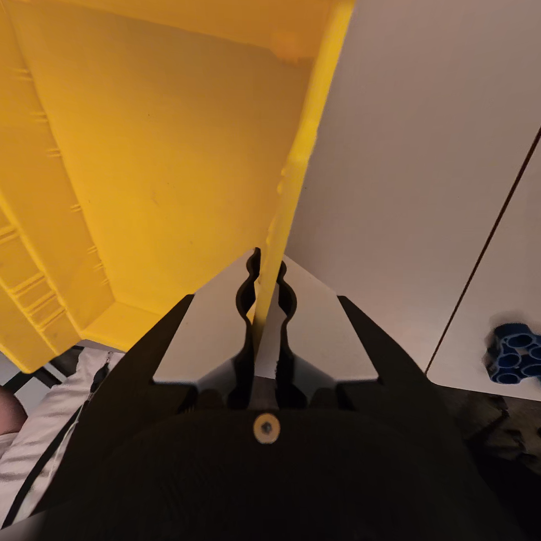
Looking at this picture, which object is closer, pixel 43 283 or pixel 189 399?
pixel 189 399

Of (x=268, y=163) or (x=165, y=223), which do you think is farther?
(x=165, y=223)

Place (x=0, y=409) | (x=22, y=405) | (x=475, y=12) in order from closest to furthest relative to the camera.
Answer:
1. (x=475, y=12)
2. (x=0, y=409)
3. (x=22, y=405)

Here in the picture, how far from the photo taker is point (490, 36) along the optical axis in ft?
0.35

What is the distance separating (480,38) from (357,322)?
5.92 inches

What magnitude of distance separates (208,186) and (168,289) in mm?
126

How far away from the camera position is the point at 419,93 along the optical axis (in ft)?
0.41

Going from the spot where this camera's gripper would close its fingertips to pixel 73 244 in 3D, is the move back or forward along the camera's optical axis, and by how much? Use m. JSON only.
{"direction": "forward", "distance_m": 0.056}

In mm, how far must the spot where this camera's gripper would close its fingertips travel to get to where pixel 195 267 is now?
98

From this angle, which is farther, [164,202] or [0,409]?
[0,409]

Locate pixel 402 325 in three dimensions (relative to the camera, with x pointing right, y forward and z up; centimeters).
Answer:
(12.7, 21.8, -5.3)

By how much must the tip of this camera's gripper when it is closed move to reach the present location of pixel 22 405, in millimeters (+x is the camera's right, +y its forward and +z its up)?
(-625, 420, -355)

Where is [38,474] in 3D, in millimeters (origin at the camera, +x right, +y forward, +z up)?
(-427, 417, -375)

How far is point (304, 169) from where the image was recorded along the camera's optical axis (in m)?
0.08

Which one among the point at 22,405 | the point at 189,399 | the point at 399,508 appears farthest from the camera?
the point at 22,405

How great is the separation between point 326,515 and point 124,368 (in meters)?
0.06

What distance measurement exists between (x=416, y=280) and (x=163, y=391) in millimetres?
200

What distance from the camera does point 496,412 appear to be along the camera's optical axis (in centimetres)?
132.7

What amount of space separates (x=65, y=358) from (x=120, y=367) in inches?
25.81

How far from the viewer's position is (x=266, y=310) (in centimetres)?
11.6

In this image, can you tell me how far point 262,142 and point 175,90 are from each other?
0.205 feet

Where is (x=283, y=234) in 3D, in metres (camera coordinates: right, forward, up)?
(0.006, 0.096, 0.015)

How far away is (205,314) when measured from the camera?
86mm

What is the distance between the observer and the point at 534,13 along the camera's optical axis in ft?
0.33

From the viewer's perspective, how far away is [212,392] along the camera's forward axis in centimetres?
6.0

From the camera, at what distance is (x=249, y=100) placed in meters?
0.14

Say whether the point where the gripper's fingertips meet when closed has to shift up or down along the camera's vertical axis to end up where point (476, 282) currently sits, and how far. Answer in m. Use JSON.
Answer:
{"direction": "down", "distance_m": 0.024}
